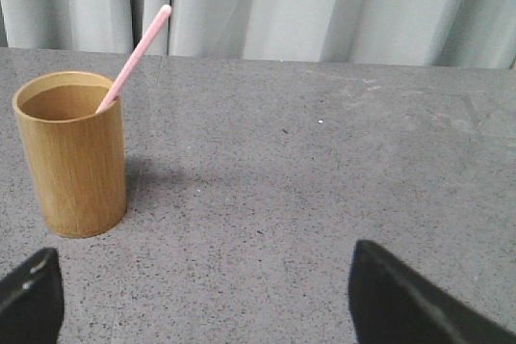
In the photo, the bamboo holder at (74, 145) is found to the left of the gripper.
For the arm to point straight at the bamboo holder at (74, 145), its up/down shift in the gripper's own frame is 5.3 cm down.
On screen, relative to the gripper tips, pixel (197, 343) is lower.
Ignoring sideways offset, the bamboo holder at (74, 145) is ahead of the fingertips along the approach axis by 24.2 cm.
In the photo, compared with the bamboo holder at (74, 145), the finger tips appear lower.
